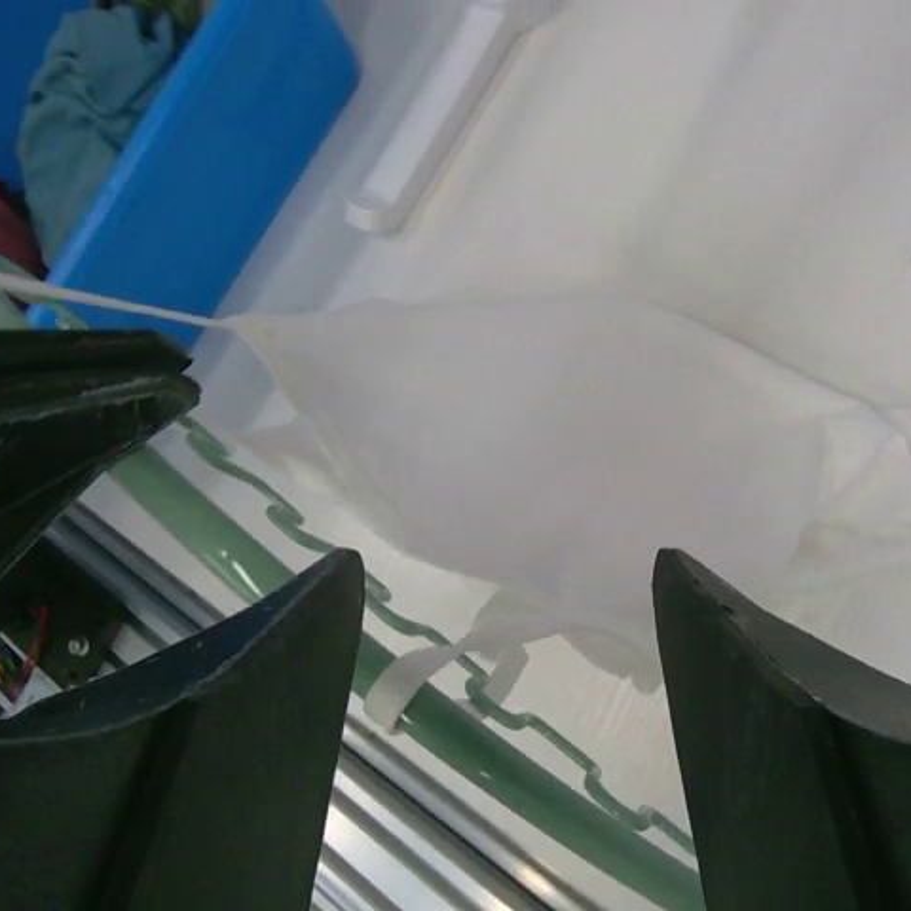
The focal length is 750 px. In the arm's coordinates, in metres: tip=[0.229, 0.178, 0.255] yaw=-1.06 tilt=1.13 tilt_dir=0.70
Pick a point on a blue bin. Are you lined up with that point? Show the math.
Blue bin: at (262, 80)
Where the gripper would land if lowered straight down: (691, 605)
Gap right in the picture ≈ -0.224 m
Gap up in the picture ≈ 0.306 m
Picture right, in the arm's axes = (cos(yaw), sin(yaw)) = (cos(-1.06), sin(-1.06)) = (0.489, -0.872)
Picture up, in the arm's axes = (-sin(yaw), cos(yaw)) = (0.872, 0.489)
Move = gap right × picture right + gap up × picture up = -0.224 × (0.489, -0.872) + 0.306 × (0.872, 0.489) = (0.157, 0.345) m
Goal = tip + move = (0.229, 0.178) + (0.157, 0.345) = (0.386, 0.523) m
Length of the move = √(0.157² + 0.345²) = 0.379 m
Lined up (within 0.02 m)? 0.379 ≥ 0.02, so no
